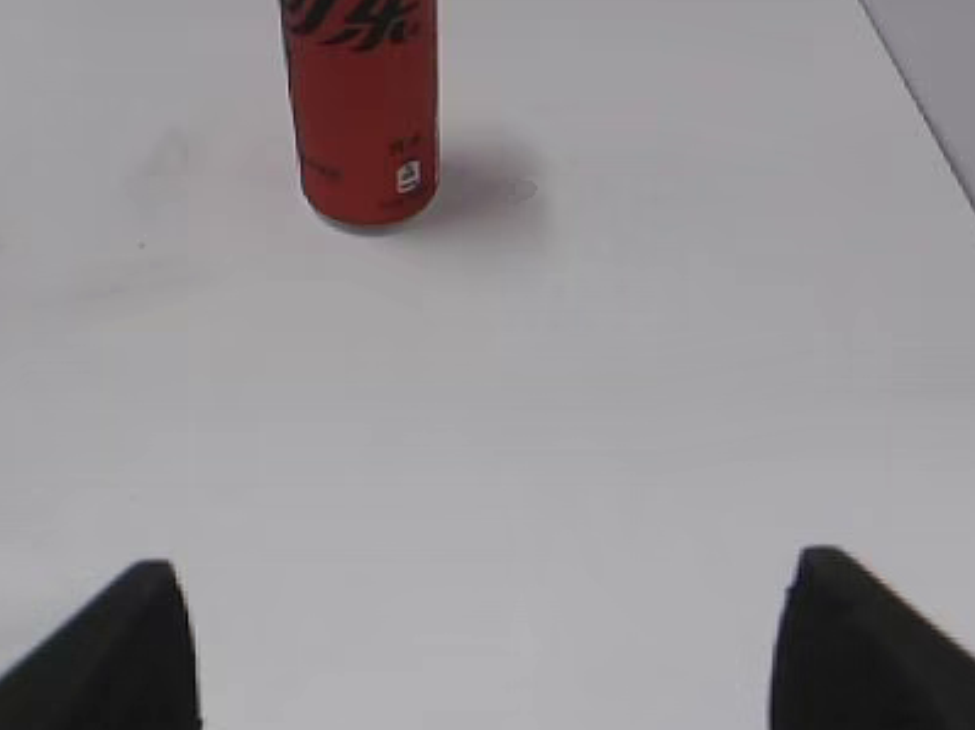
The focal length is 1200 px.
I need to know whether the red can is less than 0.58 meters from the hand's fingertips.
Yes
